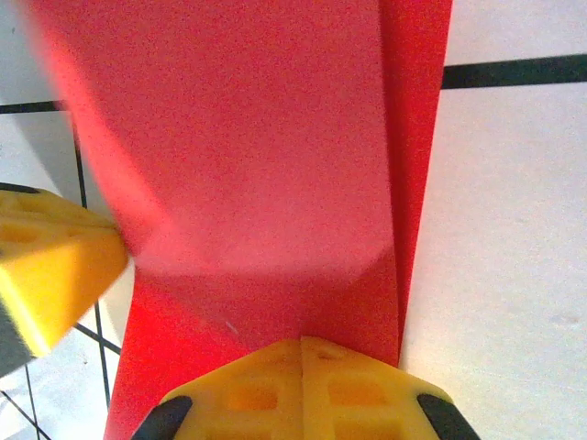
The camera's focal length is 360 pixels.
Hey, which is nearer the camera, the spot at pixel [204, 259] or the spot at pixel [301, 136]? spot at pixel [301, 136]
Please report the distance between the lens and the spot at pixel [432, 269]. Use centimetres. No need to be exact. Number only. 7
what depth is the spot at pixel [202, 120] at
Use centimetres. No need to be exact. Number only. 10
